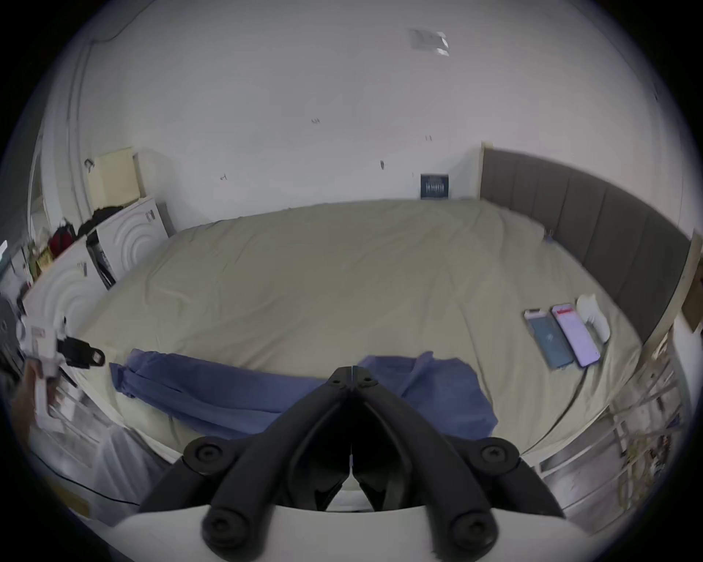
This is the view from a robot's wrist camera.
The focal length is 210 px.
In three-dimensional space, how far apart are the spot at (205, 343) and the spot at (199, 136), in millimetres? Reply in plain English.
In the real scene, the spot at (205, 343) and the spot at (199, 136) are separated by 1358 mm, point to point.
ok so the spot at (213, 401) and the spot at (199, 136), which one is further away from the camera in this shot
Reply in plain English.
Out of the spot at (213, 401) and the spot at (199, 136), the one further from the camera is the spot at (199, 136).
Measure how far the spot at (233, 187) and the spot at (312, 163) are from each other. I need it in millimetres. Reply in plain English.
The vector from the spot at (233, 187) to the spot at (312, 163) has a length of 543 mm.
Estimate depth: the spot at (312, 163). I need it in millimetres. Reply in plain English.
The spot at (312, 163) is at a depth of 1036 mm.
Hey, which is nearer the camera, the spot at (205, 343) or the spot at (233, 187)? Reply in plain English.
In the comparison between the spot at (205, 343) and the spot at (233, 187), the closer to the camera is the spot at (205, 343).
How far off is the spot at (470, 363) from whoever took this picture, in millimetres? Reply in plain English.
Along the camera's viewing axis, the spot at (470, 363) is 276 mm out.
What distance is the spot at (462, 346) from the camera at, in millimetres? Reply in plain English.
The z-distance from the camera to the spot at (462, 346) is 304 mm.
